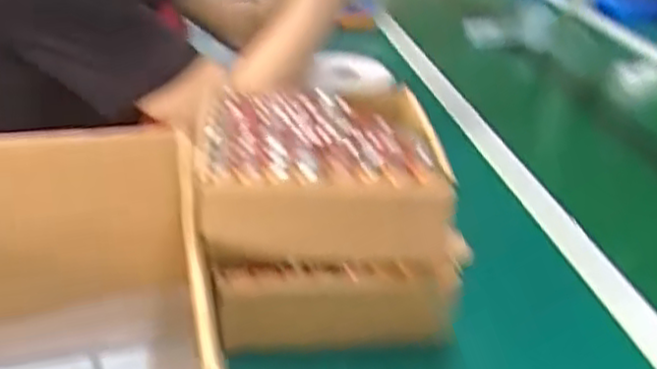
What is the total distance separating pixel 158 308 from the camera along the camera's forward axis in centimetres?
77.9

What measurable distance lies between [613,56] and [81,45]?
3.813 ft

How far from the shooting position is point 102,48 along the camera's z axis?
0.865m

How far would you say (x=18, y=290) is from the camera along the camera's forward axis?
0.733 m

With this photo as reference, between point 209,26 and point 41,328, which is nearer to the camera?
point 41,328

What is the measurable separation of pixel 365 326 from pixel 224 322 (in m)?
0.112

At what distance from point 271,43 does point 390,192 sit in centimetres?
36.2

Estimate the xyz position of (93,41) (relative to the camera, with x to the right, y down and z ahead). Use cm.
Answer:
(-27.1, -16.5, 85.0)

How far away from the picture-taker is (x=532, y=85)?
56.83 inches

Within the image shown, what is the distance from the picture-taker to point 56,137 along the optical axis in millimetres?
676

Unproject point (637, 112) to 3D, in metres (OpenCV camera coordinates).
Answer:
(0.716, -0.166, 1.707)

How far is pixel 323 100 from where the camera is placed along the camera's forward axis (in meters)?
0.639

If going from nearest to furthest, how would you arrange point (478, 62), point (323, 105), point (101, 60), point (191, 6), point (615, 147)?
1. point (323, 105)
2. point (101, 60)
3. point (191, 6)
4. point (478, 62)
5. point (615, 147)

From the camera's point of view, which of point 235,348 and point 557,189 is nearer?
point 235,348

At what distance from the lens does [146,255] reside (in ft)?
2.409

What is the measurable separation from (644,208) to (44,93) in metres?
1.481

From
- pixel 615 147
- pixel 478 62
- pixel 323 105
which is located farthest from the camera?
pixel 615 147

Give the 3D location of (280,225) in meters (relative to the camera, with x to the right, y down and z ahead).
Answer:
(-0.036, 0.031, 0.551)

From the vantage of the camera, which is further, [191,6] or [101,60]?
[191,6]

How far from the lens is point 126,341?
794 mm

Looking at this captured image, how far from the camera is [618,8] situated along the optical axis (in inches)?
58.78

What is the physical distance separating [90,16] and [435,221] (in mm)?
475

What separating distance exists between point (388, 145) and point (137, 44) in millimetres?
428
